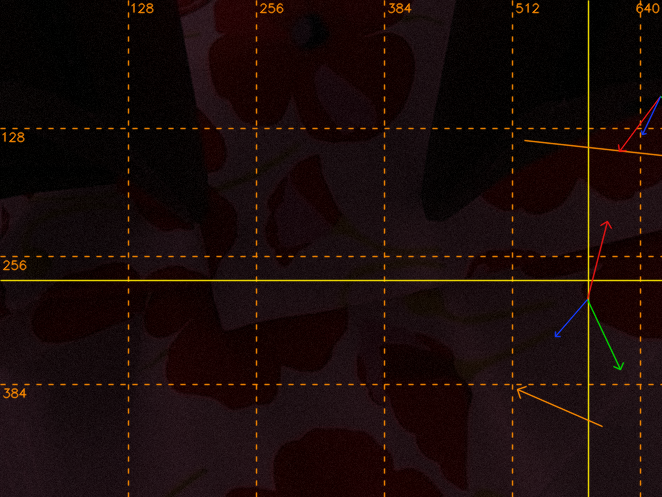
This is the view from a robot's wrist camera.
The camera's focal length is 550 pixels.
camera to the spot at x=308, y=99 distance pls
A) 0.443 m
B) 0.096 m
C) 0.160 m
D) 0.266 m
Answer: C) 0.160 m
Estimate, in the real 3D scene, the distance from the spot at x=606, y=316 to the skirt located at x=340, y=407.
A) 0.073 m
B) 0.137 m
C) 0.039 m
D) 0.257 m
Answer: A) 0.073 m
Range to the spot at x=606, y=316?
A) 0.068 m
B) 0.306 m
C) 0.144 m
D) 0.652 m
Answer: C) 0.144 m
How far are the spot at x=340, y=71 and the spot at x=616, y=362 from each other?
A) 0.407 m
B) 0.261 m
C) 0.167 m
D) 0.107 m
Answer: D) 0.107 m
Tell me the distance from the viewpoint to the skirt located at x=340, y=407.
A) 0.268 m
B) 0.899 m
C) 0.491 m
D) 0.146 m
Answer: D) 0.146 m
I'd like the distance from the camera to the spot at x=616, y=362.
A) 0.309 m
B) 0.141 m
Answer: B) 0.141 m
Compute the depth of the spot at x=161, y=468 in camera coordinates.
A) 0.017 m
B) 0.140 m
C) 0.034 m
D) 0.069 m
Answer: B) 0.140 m
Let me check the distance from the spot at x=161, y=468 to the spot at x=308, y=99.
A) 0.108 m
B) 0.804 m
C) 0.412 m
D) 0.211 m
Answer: A) 0.108 m
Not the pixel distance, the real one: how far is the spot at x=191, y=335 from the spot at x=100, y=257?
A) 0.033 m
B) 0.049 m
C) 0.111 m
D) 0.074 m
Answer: A) 0.033 m
